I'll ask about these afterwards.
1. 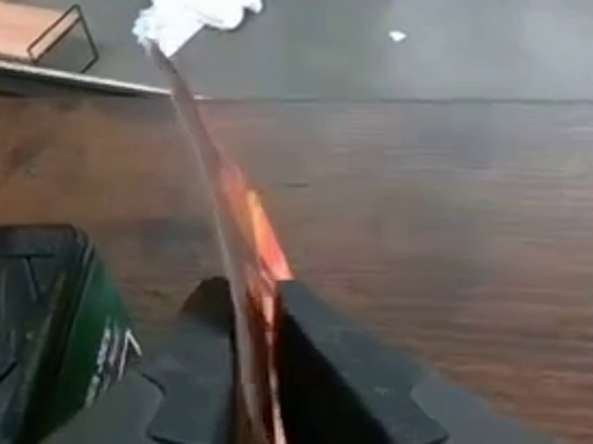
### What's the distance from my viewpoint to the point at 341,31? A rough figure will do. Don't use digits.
one hundred eighty-five centimetres

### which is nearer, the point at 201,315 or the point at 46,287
the point at 201,315

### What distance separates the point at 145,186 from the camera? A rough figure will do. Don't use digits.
twenty-seven centimetres

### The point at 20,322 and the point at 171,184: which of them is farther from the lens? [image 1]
the point at 171,184

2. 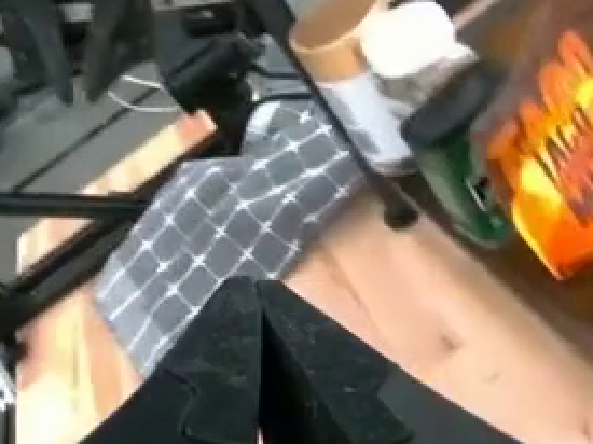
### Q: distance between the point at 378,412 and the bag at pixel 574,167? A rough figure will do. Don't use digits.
twenty-eight centimetres

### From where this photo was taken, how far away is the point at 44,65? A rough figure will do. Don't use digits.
thirty-three centimetres

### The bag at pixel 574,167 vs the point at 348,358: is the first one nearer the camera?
no

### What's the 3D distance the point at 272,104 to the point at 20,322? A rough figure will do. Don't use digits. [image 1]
eighteen centimetres

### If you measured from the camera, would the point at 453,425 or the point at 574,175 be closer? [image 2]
the point at 453,425

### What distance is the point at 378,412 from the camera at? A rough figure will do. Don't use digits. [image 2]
seven centimetres

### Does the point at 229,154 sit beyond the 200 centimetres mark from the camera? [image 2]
no

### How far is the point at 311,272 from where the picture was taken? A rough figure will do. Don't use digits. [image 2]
sixty-two centimetres

